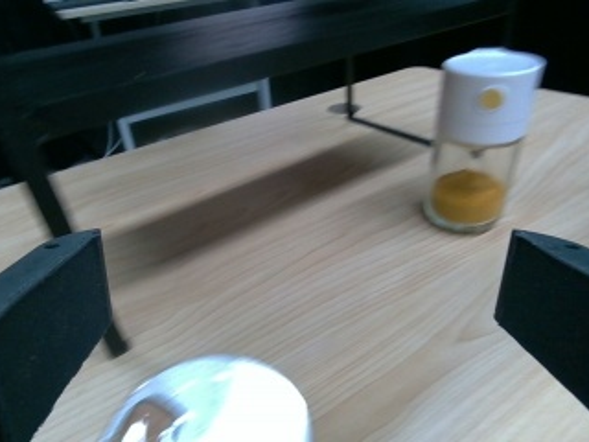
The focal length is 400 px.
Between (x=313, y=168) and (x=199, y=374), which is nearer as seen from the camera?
(x=199, y=374)

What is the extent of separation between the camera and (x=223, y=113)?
1.844m

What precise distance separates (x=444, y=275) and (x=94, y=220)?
28.4 centimetres

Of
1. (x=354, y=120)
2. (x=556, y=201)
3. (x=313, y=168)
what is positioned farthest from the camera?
(x=354, y=120)

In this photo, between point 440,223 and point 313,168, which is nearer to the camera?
point 440,223

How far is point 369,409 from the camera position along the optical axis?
0.628ft

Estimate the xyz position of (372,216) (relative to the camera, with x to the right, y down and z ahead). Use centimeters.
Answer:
(6.0, -0.4, 32.0)

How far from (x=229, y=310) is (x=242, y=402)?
0.506ft

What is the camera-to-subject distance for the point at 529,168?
364mm

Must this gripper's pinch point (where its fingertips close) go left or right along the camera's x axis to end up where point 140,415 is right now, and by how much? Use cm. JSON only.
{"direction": "left", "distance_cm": 3.8}

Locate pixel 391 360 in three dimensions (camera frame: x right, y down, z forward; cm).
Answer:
(5.0, 7.3, 21.4)

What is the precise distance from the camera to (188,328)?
0.237 metres

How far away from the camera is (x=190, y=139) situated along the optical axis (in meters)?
0.477

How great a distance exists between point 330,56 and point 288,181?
0.167m

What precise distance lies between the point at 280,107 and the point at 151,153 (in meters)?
0.190

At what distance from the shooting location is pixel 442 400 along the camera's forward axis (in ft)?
0.635

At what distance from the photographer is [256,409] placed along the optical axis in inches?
3.77

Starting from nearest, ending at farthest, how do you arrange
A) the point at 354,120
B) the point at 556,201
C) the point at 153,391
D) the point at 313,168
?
the point at 153,391 → the point at 556,201 → the point at 313,168 → the point at 354,120

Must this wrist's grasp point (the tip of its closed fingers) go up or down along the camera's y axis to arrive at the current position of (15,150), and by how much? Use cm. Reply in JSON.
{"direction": "up", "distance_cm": 3.6}

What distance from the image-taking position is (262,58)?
0.192 m

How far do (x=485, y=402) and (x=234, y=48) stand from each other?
0.208 metres

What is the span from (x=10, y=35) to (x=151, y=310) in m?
1.795

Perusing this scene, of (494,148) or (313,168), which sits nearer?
(494,148)

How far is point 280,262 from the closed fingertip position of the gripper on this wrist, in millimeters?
170

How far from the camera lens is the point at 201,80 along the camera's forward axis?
176 millimetres

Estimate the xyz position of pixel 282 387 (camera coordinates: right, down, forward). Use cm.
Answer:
(-0.3, 4.2, 10.2)

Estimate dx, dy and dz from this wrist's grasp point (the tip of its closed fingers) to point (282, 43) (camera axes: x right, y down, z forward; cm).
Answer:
(-0.6, -9.8, 8.9)
